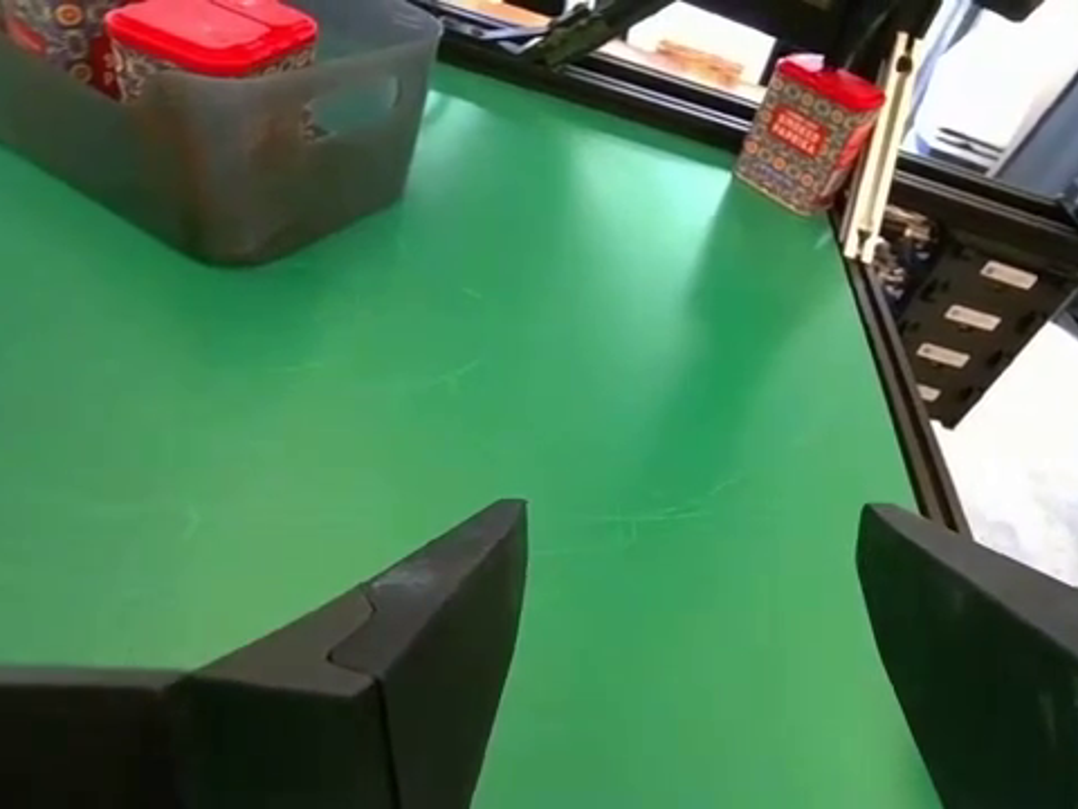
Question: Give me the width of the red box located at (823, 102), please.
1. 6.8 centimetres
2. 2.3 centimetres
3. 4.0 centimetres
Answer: 1

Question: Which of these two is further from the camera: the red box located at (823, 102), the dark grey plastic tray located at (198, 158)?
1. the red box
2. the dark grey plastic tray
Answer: 1

